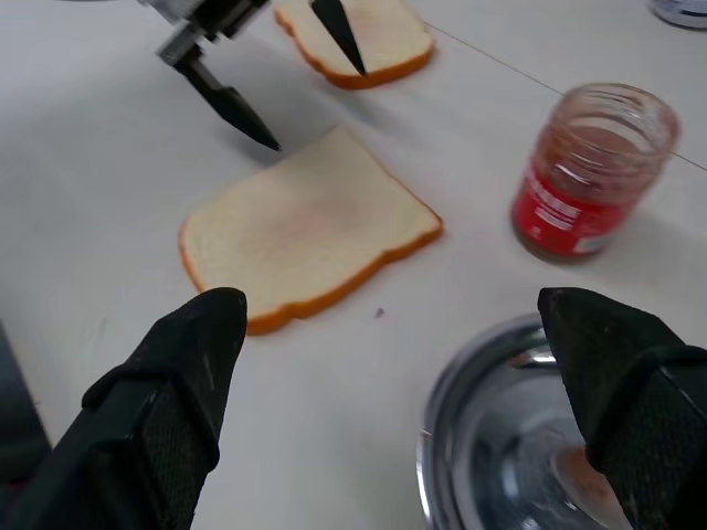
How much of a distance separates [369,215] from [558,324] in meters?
0.17

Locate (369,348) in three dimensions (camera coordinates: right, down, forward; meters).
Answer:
(0.011, 0.044, 0.229)

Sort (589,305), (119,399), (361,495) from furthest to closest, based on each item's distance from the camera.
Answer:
(361,495) → (589,305) → (119,399)

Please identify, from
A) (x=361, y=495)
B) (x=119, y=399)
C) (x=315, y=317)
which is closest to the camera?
(x=119, y=399)

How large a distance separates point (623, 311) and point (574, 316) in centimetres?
1.1

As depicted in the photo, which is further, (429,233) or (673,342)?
(429,233)

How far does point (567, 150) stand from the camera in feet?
0.67

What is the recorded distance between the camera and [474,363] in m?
0.21

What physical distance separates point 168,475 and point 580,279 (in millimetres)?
240

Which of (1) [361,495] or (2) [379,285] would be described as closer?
(1) [361,495]

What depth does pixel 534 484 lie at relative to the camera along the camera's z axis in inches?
7.43

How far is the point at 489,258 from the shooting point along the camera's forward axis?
25.4 centimetres

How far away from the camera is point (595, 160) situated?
0.20 m

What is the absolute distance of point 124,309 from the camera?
0.25 meters

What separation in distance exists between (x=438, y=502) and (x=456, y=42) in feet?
1.15

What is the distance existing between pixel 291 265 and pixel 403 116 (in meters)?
0.15

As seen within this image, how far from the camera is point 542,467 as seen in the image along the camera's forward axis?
192 millimetres

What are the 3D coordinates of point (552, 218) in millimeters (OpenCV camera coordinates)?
(109, -25, 231)

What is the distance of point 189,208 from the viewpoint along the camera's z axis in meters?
0.28

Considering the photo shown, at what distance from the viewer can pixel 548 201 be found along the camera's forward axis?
226 millimetres

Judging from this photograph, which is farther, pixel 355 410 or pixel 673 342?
pixel 355 410

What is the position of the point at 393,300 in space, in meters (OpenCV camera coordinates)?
(0.025, 0.020, 0.243)

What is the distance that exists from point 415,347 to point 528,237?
0.09 metres
